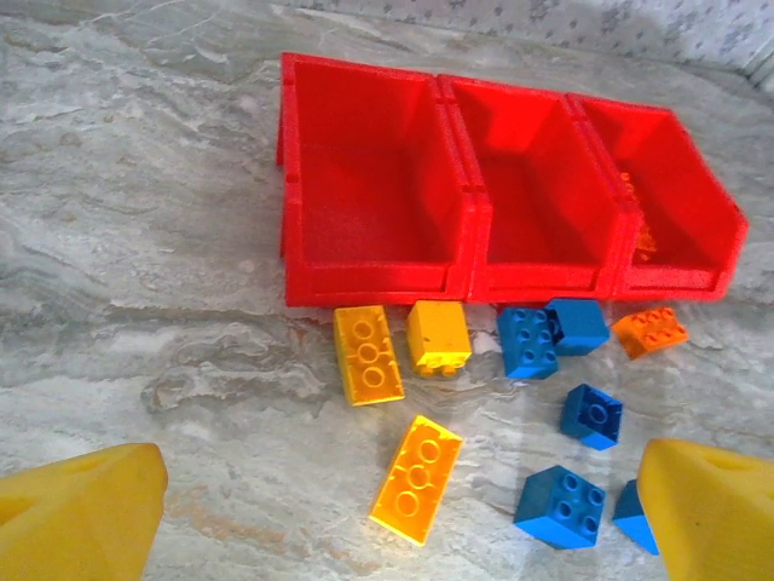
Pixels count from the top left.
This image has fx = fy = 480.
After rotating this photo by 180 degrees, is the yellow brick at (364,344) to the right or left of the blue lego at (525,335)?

Right.

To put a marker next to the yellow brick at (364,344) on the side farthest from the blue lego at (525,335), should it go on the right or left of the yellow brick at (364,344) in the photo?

Left.

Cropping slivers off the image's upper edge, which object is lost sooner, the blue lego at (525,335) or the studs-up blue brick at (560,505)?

The blue lego.

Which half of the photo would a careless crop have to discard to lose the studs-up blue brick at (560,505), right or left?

Right.

